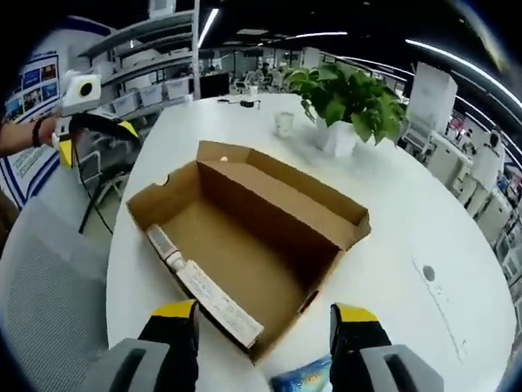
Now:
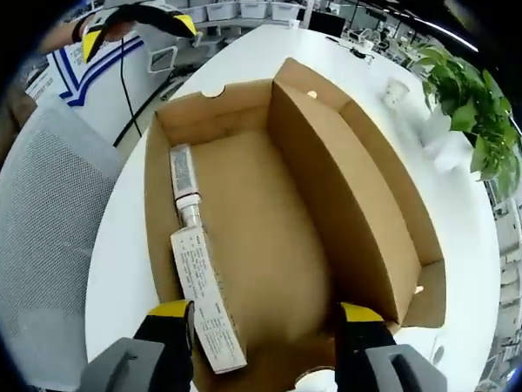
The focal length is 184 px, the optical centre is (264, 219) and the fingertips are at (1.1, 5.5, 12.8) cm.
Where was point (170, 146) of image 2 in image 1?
[143, 229]
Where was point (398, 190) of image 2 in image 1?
[315, 194]
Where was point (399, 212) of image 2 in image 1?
[323, 206]
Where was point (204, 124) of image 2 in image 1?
[162, 205]
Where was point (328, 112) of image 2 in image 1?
[240, 166]
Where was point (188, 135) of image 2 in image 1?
[154, 216]
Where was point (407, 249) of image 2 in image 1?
[339, 222]
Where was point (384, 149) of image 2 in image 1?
[292, 172]
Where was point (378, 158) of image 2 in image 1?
[291, 181]
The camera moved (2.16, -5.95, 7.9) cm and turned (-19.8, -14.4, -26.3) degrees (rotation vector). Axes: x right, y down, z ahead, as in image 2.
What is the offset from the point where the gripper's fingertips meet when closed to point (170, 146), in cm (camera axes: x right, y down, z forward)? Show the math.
Same point in image 1: (143, 229)
Lens distortion: too large to triangulate
Depth by eye ≈ 21.1 cm
Right of the camera ≈ -12.7 cm
Down from the camera ≈ -9.8 cm
Offset = (right, down, depth) - fingertips = (-12.7, -9.8, 21.1) - (1.1, 5.5, 12.8) = (-13.8, -15.3, 8.3) cm
Between the fingers? no
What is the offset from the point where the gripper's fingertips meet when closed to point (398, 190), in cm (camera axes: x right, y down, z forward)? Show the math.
Same point in image 1: (315, 194)
Lens distortion: too large to triangulate
Depth by eye ≈ 21.1 cm
Right of the camera ≈ 19.1 cm
Down from the camera ≈ -4.2 cm
Offset = (right, down, depth) - fingertips = (19.1, -4.2, 21.1) - (1.1, 5.5, 12.8) = (18.0, -9.7, 8.3) cm
Between the fingers? no
